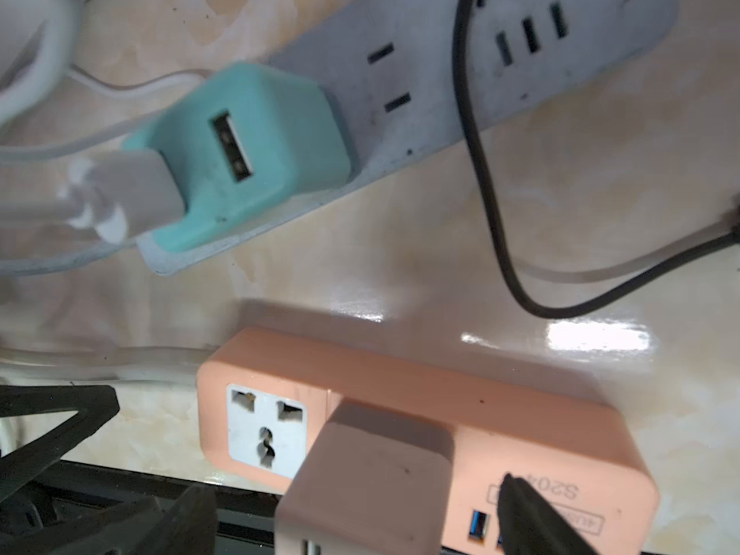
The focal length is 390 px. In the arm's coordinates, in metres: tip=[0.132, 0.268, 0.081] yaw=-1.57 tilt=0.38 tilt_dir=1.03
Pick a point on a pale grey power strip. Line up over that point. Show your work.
Pale grey power strip: pixel (572, 11)
Where the gripper would land: (377, 468)
Gap right in the picture ~ 0.039 m
Gap up in the picture ~ 0.111 m
Picture right, in the arm's axes = (cos(yaw), sin(yaw)) = (cos(-1.57), sin(-1.57)) = (0.001, -1.000)
Picture up, in the arm's axes = (-sin(yaw), cos(yaw)) = (1.000, 0.001)
Move = gap right * picture right + gap up * picture up = 0.039 * (0.001, -1.000) + 0.111 * (1.000, 0.001) = (0.111, -0.039) m
Target = tip + move = (0.132, 0.268) + (0.111, -0.039) = (0.243, 0.229) m
Distance to move = sqrt(0.111**2 + (-0.039)**2) = 0.118 m
Lined up to begin with (within 0.02 m)? 0.118 >= 0.02, so no
